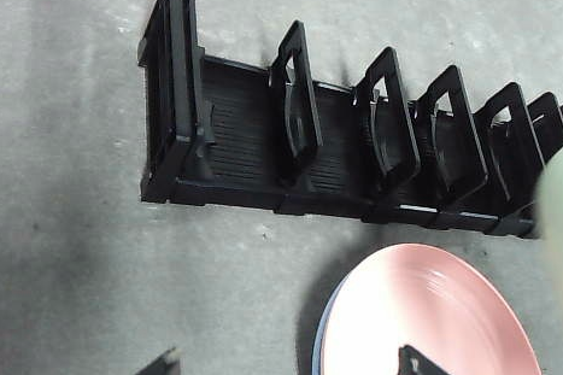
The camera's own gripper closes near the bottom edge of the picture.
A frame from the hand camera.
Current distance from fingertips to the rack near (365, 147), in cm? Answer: 34
